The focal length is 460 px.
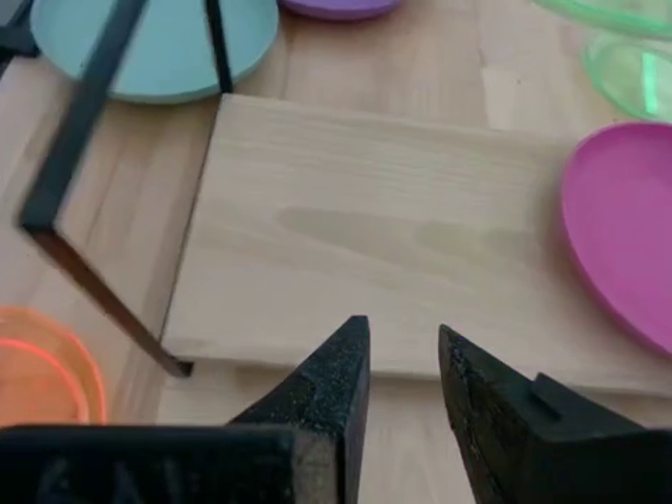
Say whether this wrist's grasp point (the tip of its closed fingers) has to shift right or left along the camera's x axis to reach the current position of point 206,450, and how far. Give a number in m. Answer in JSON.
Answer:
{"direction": "left", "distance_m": 0.025}

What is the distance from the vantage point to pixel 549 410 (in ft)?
0.20

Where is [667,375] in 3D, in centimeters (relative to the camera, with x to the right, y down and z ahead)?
(19.7, 7.4, 26.1)

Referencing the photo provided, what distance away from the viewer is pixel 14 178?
0.34m

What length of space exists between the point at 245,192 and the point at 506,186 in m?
0.18

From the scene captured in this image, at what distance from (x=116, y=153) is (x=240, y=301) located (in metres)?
0.18

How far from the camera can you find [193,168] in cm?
35.4

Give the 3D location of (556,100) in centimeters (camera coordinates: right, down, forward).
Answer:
(21.4, -14.7, 43.1)

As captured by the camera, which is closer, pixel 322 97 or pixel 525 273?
pixel 525 273

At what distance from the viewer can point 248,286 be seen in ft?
0.87

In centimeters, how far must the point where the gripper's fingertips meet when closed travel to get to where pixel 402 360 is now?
15.2

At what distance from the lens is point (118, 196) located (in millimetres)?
336

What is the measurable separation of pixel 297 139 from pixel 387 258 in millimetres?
109

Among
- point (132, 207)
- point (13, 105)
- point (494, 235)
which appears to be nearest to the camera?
point (494, 235)

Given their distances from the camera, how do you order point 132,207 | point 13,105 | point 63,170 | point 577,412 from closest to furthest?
point 577,412 < point 63,170 < point 132,207 < point 13,105

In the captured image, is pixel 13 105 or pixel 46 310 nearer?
pixel 46 310

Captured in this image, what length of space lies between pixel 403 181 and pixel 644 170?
17.9 cm

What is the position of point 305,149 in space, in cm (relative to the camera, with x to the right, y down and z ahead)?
(-2.0, -7.1, 31.7)

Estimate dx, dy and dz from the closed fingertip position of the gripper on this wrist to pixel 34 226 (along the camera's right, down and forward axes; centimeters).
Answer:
(-9.8, -2.6, 2.0)

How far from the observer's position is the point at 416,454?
27.1 cm

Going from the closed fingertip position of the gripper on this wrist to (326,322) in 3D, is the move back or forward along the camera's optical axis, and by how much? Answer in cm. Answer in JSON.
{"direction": "forward", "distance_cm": 15.1}

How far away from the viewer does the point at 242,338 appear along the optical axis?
25.1 centimetres

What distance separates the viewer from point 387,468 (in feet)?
0.87

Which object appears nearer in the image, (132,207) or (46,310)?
(46,310)

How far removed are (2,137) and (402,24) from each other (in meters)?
0.37

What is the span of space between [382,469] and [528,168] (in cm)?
23.0

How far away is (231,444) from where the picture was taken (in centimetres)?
3.7
